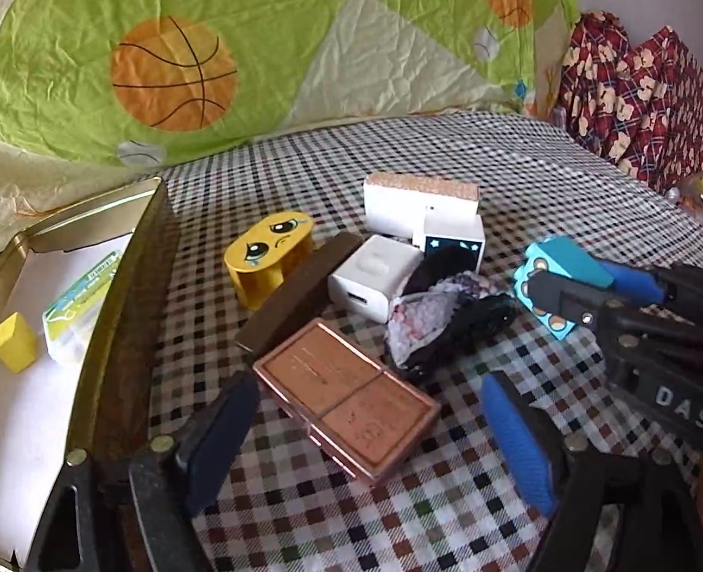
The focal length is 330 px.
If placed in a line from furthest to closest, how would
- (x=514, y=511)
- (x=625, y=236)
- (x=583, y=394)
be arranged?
(x=625, y=236) > (x=583, y=394) > (x=514, y=511)

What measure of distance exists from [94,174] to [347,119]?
0.367m

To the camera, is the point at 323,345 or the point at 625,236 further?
the point at 625,236

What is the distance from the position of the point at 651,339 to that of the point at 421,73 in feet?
1.586

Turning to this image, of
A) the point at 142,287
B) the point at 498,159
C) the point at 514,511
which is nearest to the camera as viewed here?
the point at 514,511

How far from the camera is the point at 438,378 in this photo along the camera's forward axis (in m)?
0.149

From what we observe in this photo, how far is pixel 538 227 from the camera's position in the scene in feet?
0.791

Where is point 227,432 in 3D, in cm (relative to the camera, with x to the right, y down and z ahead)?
(-3.6, 4.1, 8.3)

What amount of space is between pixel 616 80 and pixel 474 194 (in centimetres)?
72.5

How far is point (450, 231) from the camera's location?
18.5cm

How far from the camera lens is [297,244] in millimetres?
183

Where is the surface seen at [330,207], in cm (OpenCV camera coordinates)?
(-1.8, -6.6, 27.2)

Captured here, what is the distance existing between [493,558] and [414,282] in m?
0.125

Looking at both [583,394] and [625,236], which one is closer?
[583,394]

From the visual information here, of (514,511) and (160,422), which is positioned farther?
(160,422)

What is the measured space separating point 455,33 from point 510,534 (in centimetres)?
58.5

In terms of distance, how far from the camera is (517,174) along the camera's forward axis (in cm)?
32.2

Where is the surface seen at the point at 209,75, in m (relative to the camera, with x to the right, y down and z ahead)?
(-0.171, -0.247, 0.309)

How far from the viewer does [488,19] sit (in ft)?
1.266

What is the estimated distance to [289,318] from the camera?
153 mm

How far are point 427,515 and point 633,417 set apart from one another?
0.390 feet

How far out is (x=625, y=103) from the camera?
48.5cm

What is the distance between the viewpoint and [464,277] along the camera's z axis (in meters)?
0.153
